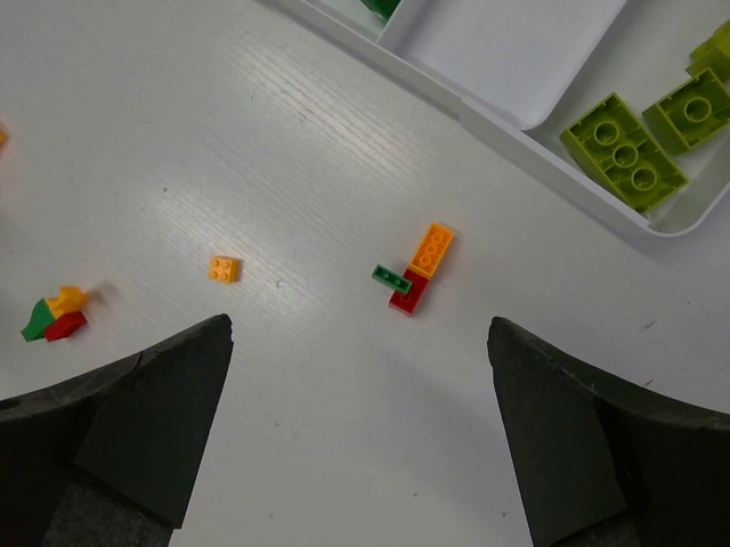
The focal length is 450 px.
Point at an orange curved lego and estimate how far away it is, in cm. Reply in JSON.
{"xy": [427, 259], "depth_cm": 27.6}
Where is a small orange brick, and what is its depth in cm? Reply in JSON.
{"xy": [224, 268], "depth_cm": 30.5}
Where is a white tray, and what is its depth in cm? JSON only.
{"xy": [513, 67], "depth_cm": 27.0}
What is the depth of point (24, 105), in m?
0.336
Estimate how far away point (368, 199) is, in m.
0.295
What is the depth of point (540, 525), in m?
0.102
